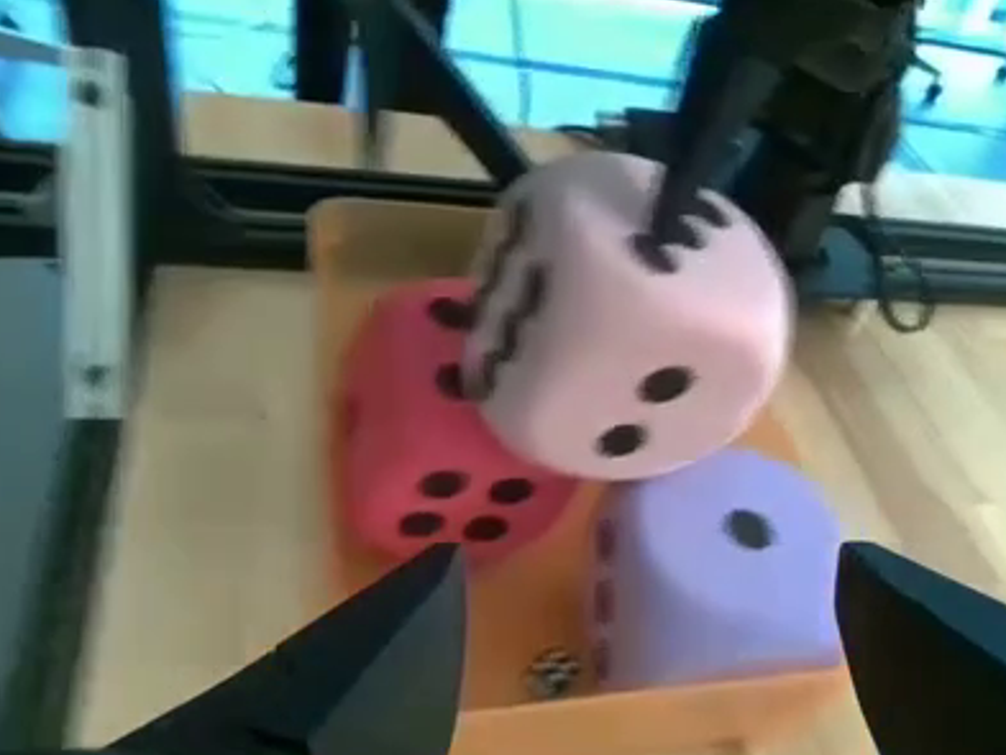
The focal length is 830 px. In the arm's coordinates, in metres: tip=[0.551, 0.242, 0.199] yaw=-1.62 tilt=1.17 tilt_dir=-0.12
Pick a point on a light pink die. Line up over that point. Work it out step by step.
Light pink die: pixel (633, 328)
Where the gripper would land: below the picture
Error right in the picture ≈ 0.008 m
Error up in the picture ≈ 0.115 m
Picture right, in the arm's axes = (cos(yaw), sin(yaw)) = (cos(-1.62), sin(-1.62)) = (-0.049, -0.999)
Picture up, in the arm's axes = (-sin(yaw), cos(yaw)) = (0.999, -0.049)
Move = error right × picture right + error up × picture up = 0.008 × (-0.049, -0.999) + 0.115 × (0.999, -0.049) = (0.114, -0.014) m
New position = tip + move = (0.551, 0.242) + (0.114, -0.014) = (0.665, 0.228) m
Distance to move = √(0.114² + (-0.014)²) = 0.115 m
Lined up to begin with (within 0.02 m)? 0.115 ≥ 0.02, so no
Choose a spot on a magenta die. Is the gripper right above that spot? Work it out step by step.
Magenta die: pixel (426, 456)
Where the gripper would land: below the picture
Error right in the picture ≈ -0.047 m
Error up in the picture ≈ 0.121 m
Picture right, in the arm's axes = (cos(yaw), sin(yaw)) = (cos(-1.62), sin(-1.62)) = (-0.049, -0.999)
Picture up, in the arm's axes = (-sin(yaw), cos(yaw)) = (0.999, -0.049)
Move = error right × picture right + error up × picture up = -0.047 × (-0.049, -0.999) + 0.121 × (0.999, -0.049) = (0.123, 0.041) m
New position = tip + move = (0.551, 0.242) + (0.123, 0.041) = (0.674, 0.283) m
Distance to move = √(0.123² + 0.041²) = 0.130 m
Lined up (within 0.02 m)? 0.130 ≥ 0.02, so no
